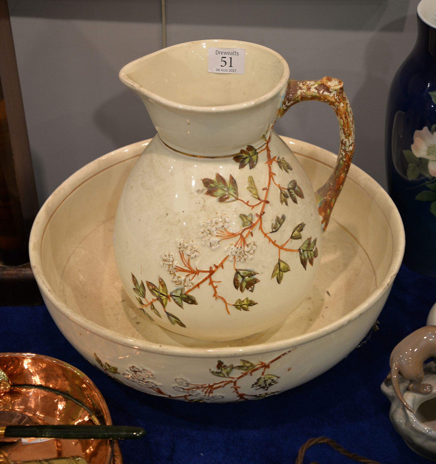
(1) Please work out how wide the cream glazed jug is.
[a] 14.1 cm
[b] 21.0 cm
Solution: b
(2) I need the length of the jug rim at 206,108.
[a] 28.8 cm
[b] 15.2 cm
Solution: b
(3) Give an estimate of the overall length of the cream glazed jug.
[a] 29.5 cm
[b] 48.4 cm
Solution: a
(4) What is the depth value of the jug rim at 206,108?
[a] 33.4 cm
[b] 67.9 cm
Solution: b
